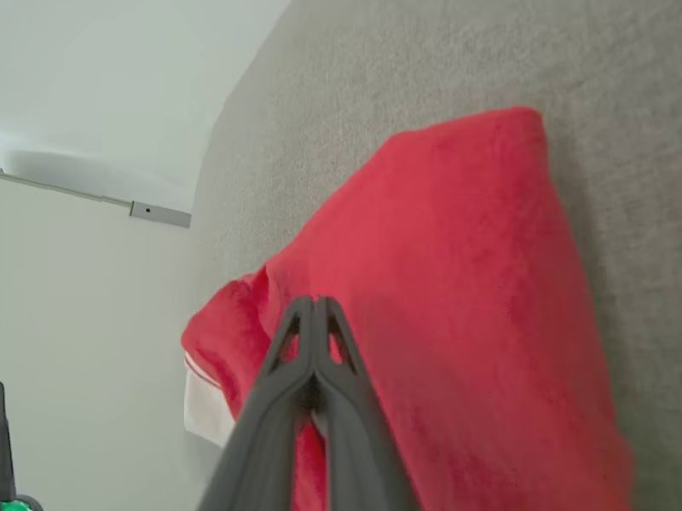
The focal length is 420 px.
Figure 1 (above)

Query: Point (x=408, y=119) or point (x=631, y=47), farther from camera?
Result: point (x=408, y=119)
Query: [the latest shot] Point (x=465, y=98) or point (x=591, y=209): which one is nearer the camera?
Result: point (x=591, y=209)
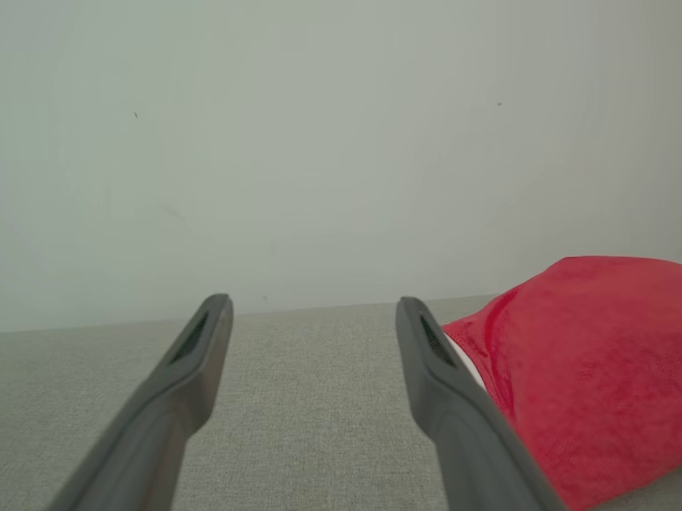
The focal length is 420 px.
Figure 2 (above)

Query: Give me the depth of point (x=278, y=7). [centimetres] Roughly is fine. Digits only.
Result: 63
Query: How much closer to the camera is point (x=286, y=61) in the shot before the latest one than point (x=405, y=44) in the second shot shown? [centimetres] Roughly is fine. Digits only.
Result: 29
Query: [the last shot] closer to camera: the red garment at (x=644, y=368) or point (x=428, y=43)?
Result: red garment at (x=644, y=368)
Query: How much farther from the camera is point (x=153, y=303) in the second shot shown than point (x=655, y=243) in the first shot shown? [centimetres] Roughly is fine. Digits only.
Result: 67
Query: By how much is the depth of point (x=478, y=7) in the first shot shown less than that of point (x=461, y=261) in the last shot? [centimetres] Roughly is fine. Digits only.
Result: 60
